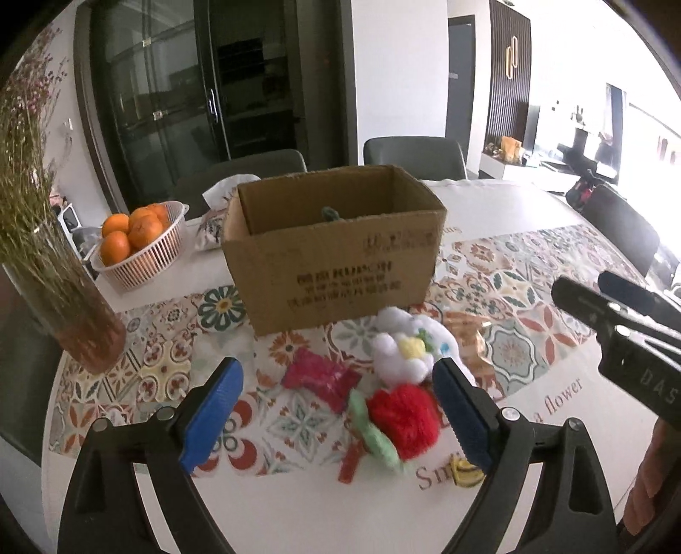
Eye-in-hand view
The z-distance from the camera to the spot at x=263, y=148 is 143 cm.
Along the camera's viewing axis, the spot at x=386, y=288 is 31 cm out.
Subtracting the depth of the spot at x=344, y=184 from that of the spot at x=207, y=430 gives -28 cm.
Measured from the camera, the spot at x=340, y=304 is 32 cm away.
